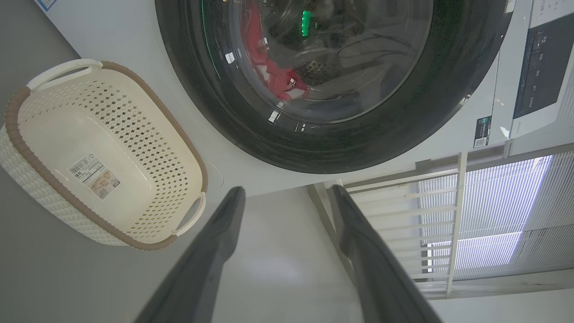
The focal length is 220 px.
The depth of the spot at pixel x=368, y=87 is 406 millimeters.
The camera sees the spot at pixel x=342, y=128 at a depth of 412 millimeters.
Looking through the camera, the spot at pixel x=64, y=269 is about 344 millimeters away.
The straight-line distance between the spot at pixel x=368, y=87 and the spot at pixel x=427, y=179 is 1527 millimeters.
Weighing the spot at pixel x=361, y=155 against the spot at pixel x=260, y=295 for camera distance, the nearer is the spot at pixel x=361, y=155.
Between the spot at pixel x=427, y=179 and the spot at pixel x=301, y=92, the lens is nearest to the spot at pixel x=301, y=92.
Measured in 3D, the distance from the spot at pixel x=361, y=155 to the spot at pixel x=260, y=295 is 708 millimeters.
